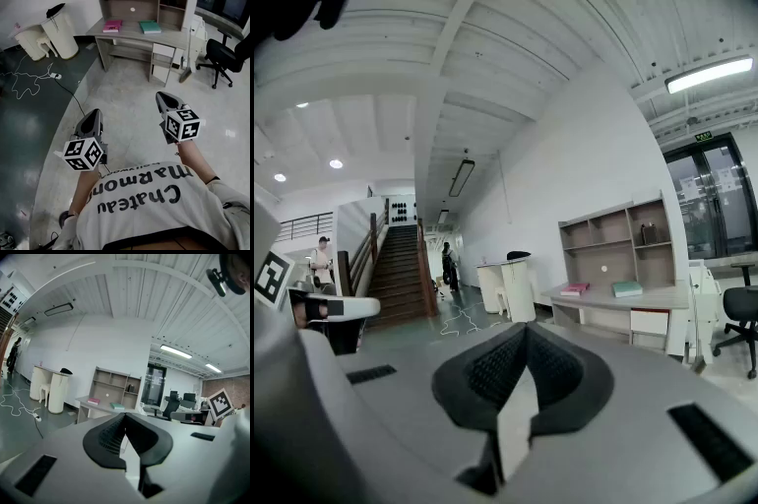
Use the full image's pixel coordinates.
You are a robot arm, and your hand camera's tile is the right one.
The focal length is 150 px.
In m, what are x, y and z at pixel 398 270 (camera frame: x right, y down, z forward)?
(-2.353, 0.392, 2.948)

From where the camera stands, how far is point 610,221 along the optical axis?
98.8 centimetres

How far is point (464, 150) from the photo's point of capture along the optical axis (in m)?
2.144

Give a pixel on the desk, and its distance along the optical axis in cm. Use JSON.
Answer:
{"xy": [621, 296], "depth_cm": 70.0}

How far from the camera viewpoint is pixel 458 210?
15.148 feet

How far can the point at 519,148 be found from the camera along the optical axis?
5.977 ft

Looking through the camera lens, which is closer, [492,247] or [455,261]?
[492,247]

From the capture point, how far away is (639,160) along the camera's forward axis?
27.80 inches

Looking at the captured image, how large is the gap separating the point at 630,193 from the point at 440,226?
5.404 meters

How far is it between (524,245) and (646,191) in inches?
59.99

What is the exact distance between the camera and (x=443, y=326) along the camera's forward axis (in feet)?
6.277

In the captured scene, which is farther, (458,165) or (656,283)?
(458,165)

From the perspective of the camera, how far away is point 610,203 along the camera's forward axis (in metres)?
0.970

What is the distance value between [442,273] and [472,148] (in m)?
4.259

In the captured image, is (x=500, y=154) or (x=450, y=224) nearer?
(x=500, y=154)

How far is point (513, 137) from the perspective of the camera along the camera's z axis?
1.914 m

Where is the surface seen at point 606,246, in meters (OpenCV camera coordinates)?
(0.810, -0.044, 1.052)

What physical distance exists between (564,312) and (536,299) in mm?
767
